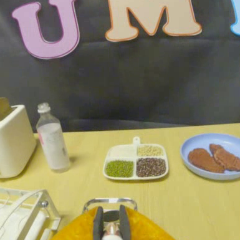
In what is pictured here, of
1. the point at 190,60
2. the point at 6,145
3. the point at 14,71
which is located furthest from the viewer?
the point at 14,71

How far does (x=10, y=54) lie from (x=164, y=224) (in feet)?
3.00

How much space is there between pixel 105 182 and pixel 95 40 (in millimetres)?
583

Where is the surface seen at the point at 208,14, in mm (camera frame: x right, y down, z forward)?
(333, -455, 616)

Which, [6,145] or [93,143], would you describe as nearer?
[6,145]

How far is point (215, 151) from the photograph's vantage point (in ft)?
1.58

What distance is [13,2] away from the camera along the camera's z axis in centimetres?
67.2

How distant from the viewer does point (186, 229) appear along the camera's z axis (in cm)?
29.7

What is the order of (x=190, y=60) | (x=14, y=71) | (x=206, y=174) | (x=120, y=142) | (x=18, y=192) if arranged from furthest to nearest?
1. (x=14, y=71)
2. (x=190, y=60)
3. (x=120, y=142)
4. (x=206, y=174)
5. (x=18, y=192)

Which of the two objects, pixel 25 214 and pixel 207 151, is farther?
pixel 207 151

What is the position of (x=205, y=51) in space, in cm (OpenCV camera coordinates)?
(31.6, -29.3, 67.1)

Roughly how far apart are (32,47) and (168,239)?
2.885ft

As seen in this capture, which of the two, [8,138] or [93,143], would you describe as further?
[93,143]

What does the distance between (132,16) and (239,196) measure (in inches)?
28.40

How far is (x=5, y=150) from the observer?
45.5cm

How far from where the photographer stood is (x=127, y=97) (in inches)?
31.14

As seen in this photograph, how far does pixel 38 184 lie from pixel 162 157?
1.064 feet

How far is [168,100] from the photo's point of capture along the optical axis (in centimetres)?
77.0

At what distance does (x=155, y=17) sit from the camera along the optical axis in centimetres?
65.5

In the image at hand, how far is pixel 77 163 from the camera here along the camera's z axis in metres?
0.54

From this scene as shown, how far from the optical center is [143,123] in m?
0.82

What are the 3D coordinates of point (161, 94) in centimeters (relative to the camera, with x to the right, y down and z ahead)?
(16.0, -11.3, 76.6)

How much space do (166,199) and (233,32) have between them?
27.61 inches
